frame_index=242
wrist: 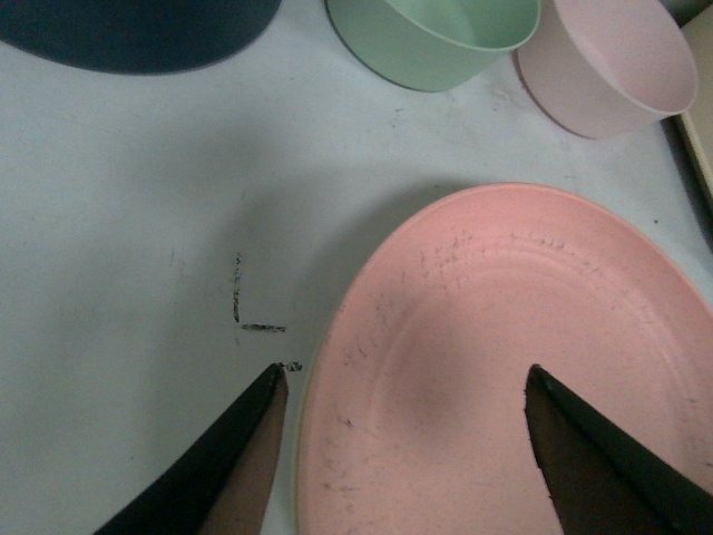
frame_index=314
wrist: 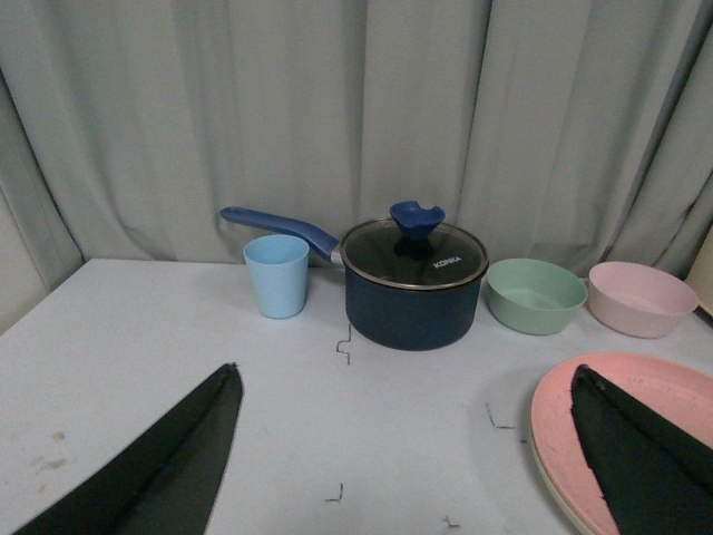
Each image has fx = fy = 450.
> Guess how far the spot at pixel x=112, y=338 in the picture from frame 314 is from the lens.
0.518 m, roughly.
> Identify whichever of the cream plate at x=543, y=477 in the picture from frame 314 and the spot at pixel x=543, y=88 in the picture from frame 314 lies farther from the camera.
My answer is the spot at pixel x=543, y=88 in the picture from frame 314.
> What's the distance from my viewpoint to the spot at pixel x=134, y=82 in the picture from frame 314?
Its depth is about 0.493 m.
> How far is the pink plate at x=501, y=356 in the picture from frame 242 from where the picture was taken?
That's 0.194 m.
